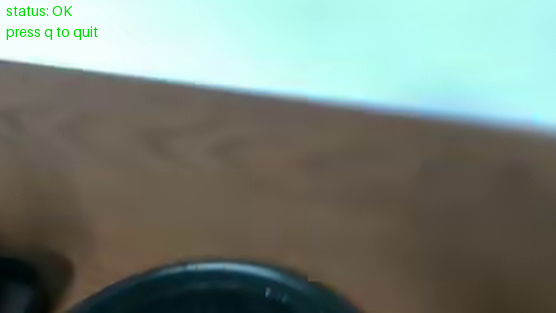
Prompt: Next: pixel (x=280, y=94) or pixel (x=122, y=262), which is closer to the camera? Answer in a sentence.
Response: Pixel (x=122, y=262) sits closer.

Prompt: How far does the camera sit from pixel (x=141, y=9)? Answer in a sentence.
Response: It's about 68.3 cm away.

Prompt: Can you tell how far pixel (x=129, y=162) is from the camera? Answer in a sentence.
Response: The depth is 69.4 cm.

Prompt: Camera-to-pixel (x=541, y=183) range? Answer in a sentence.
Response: I'd estimate 63.4 cm.

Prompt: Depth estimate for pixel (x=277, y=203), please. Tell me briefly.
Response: Somewhere near 63.7 cm.

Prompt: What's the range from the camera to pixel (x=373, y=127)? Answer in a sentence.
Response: Pixel (x=373, y=127) sits about 70.6 cm away.

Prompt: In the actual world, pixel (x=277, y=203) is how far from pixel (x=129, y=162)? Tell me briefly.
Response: 19.1 cm or so.

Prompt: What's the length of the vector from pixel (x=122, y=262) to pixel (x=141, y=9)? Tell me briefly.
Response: Close to 29.7 cm.

